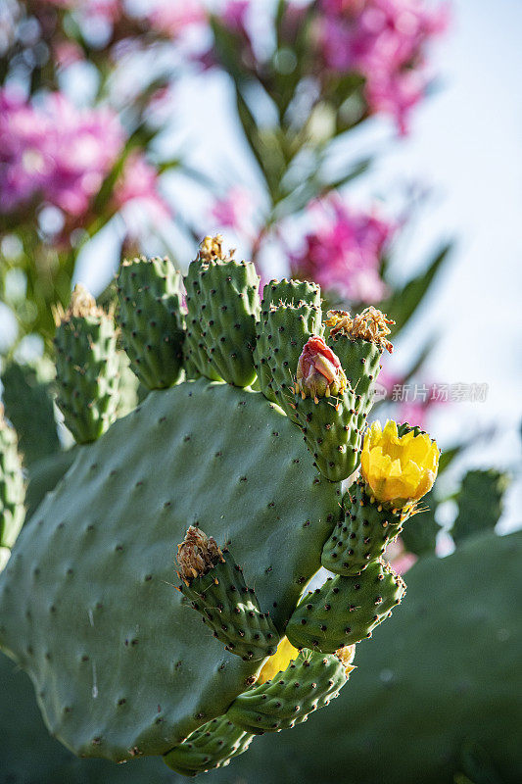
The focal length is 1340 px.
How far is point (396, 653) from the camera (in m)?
0.757
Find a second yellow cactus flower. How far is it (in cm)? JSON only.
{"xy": [398, 465], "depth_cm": 53.0}
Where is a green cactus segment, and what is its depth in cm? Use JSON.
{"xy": [86, 368], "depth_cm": 73.2}
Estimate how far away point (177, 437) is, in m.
0.658
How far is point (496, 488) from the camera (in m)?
0.872
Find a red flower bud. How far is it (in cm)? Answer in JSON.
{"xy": [319, 370], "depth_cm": 54.0}
